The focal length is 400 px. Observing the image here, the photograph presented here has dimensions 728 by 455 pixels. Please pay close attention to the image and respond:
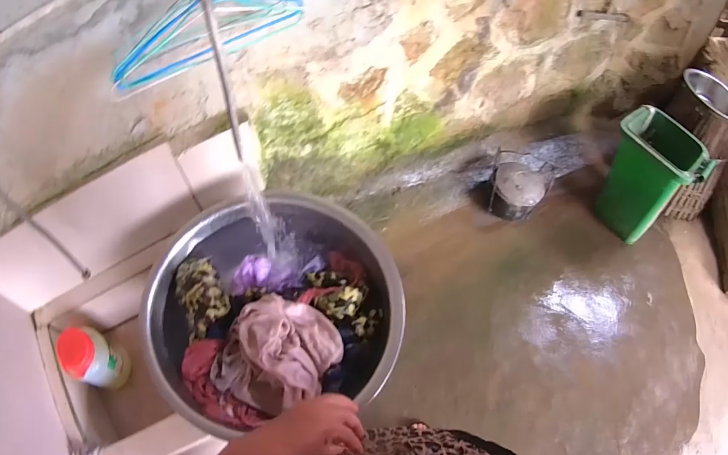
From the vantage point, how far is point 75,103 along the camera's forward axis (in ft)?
2.47

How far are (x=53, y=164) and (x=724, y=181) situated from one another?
303.2 centimetres

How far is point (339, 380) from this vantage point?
35.08 inches

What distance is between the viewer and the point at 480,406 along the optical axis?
136.6 centimetres

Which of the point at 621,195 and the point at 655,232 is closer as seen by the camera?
the point at 621,195

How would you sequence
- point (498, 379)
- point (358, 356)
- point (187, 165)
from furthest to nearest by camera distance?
point (498, 379) → point (187, 165) → point (358, 356)

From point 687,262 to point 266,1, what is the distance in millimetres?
2330

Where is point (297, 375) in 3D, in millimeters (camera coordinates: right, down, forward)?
(-149, 336, 841)

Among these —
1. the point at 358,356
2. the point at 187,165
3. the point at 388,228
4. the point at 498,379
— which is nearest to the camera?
the point at 358,356

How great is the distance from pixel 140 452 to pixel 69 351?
0.38m

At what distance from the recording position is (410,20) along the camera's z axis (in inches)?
43.34

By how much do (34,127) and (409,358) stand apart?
57.16 inches

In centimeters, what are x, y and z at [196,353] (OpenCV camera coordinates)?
(-40.8, 31.7, 88.0)

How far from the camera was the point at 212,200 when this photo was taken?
119.6 cm

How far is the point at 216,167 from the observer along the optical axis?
3.528ft

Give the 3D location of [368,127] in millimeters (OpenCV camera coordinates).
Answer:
(15, -358, 1396)

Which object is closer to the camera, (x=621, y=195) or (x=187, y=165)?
(x=187, y=165)

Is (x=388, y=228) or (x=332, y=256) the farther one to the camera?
(x=388, y=228)

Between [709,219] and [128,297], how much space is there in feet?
9.81

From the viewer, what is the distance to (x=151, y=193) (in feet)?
3.33

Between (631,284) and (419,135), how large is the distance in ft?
4.07

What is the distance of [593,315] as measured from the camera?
1.48 metres

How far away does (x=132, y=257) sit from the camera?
44.42 inches
